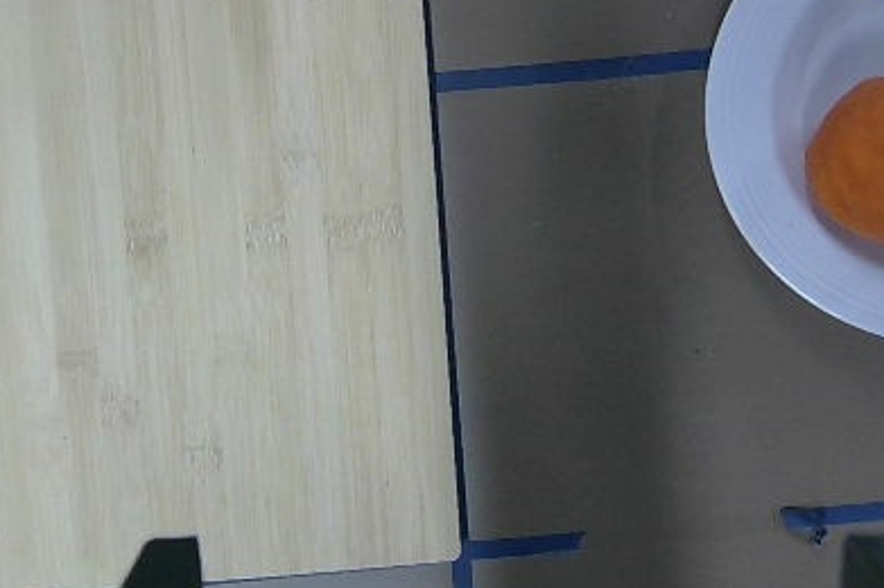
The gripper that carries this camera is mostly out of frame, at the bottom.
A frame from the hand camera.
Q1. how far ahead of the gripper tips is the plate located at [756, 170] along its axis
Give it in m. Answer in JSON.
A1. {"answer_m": 0.345}

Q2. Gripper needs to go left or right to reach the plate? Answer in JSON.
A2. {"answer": "right"}

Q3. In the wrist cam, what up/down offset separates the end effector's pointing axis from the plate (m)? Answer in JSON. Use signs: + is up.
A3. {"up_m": 0.029}

